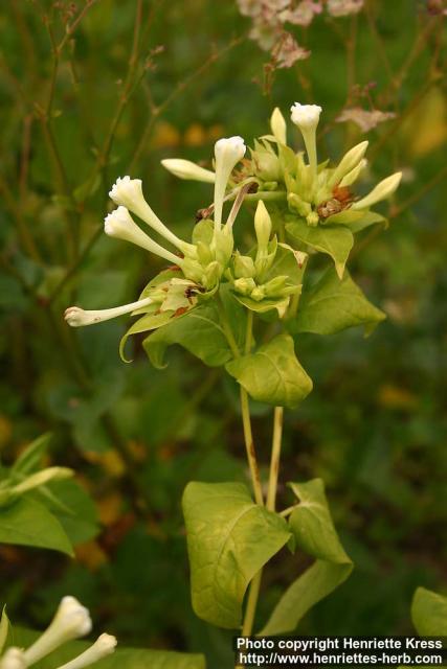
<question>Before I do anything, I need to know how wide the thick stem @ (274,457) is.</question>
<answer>It measures about 0.003m.</answer>
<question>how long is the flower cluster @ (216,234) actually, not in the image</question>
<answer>About 0.130m, I think.</answer>
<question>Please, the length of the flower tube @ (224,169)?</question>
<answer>Somewhere around 0.033m.</answer>
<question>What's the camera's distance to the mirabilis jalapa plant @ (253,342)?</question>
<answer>The mirabilis jalapa plant @ (253,342) sits about 0.494m away.</answer>
